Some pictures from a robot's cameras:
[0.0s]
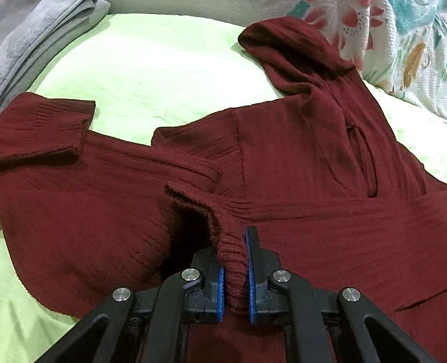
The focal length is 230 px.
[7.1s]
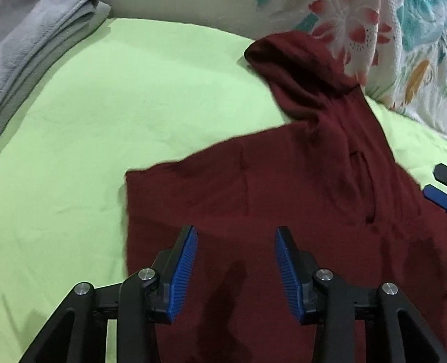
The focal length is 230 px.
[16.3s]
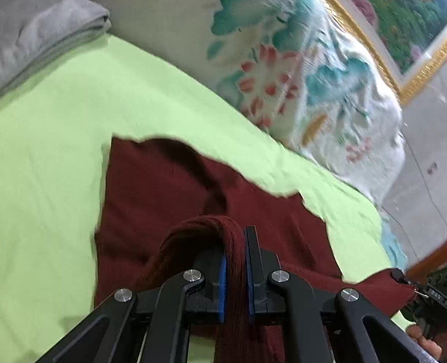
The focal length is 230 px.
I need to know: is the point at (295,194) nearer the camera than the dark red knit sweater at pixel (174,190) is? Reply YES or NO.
NO
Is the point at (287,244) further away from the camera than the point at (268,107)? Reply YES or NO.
NO
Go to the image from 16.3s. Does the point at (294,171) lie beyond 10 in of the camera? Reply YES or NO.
YES
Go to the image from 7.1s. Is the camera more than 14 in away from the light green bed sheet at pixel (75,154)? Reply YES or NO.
NO
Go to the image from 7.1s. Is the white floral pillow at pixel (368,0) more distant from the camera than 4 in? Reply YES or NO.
YES
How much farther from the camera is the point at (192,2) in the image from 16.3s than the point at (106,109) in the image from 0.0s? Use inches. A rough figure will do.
7 in
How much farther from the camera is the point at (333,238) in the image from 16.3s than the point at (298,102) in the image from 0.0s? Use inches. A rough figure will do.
12 in
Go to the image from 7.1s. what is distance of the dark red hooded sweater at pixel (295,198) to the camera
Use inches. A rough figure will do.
~8 in
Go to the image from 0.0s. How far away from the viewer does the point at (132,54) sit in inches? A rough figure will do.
~10 in
